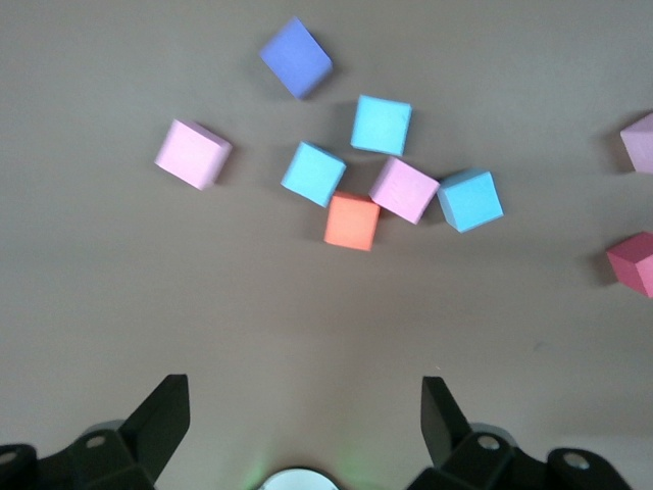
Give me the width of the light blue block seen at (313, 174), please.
The light blue block seen at (313, 174) is roughly 6.3 centimeters across.
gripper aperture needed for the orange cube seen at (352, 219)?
The orange cube seen at (352, 219) measures 6.2 centimeters across.
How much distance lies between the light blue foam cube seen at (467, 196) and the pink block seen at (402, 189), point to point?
The segment joining the light blue foam cube seen at (467, 196) and the pink block seen at (402, 189) has a length of 8.3 centimeters.
